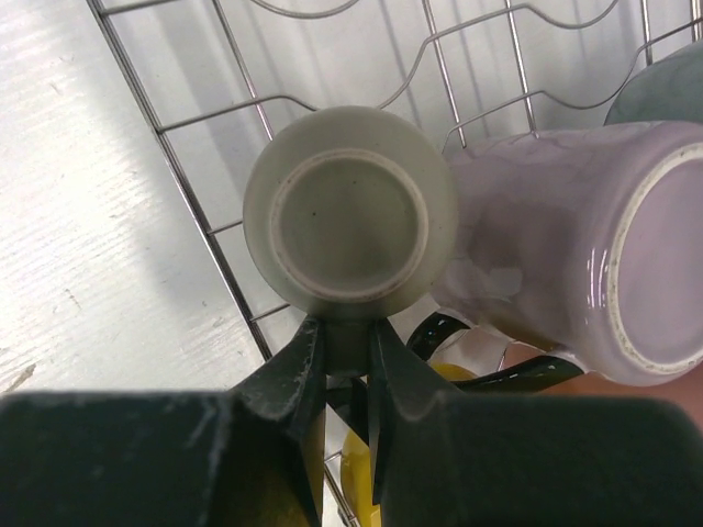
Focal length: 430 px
- spatial distance the surface at (203,188) to the surface at (369,464): 14.0 centimeters
- the surface at (233,45) z-depth: 18.8 centimeters
- depth to the surface at (203,188): 19.6 centimeters
- distance from the surface at (285,373) to the surface at (403,183): 5.4 centimeters
